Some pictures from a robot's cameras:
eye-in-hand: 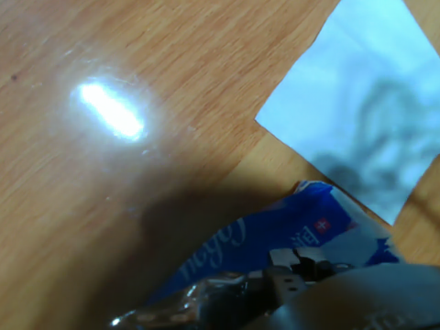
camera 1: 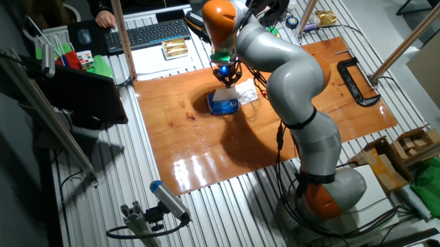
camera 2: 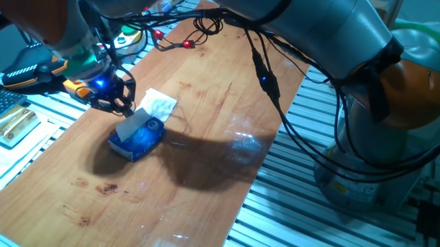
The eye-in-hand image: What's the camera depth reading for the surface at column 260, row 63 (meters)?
0.253m
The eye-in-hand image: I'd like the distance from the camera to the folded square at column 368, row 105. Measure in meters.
0.268m
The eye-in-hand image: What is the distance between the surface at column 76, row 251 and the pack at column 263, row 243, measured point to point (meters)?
0.104m
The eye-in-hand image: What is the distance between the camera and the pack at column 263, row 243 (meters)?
0.225m
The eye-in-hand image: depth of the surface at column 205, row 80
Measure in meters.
0.246m
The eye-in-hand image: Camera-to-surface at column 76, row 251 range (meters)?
0.233m
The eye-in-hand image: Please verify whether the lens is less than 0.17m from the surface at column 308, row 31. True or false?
False
